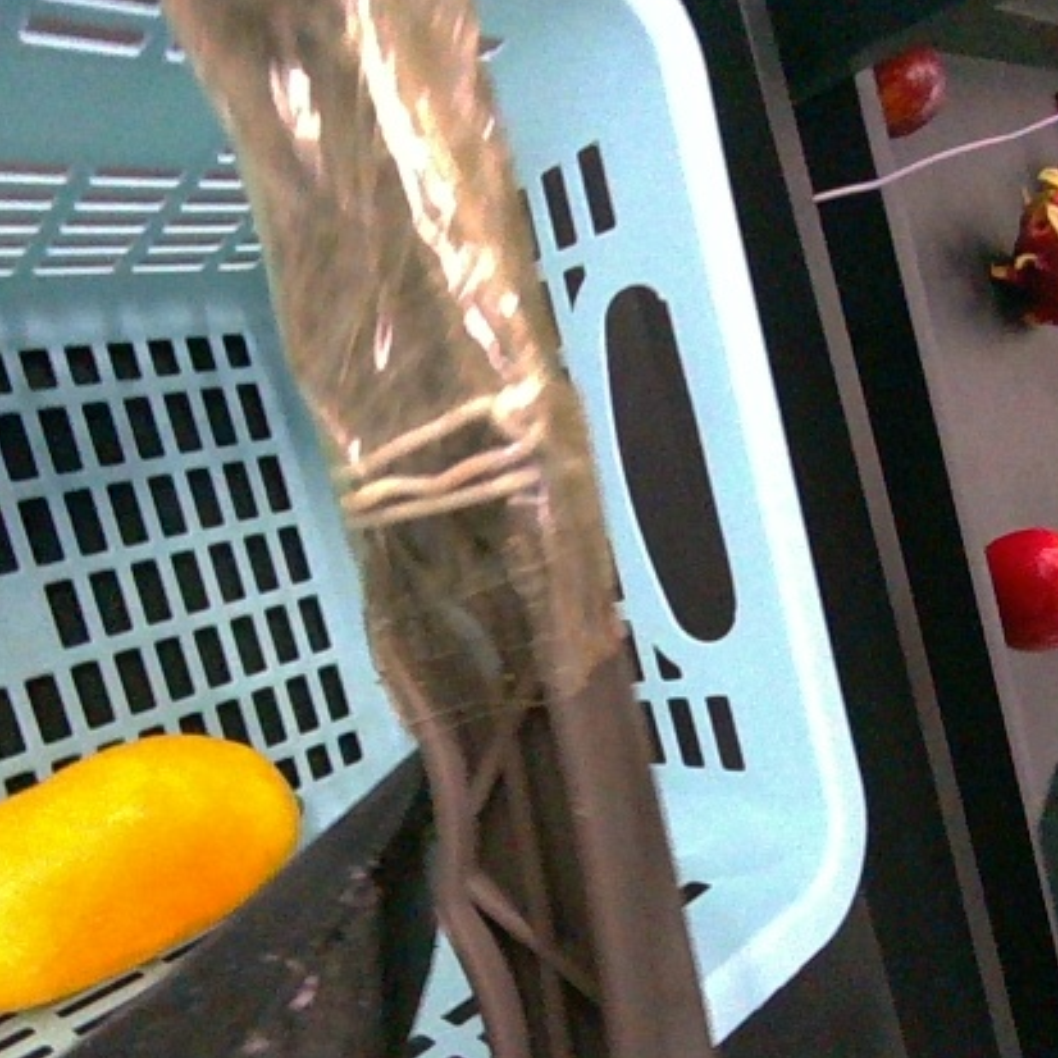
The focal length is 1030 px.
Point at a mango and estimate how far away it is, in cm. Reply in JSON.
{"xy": [70, 867], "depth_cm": 28.2}
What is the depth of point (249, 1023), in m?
0.066
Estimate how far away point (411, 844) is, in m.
0.088
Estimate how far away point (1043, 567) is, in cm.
78.0
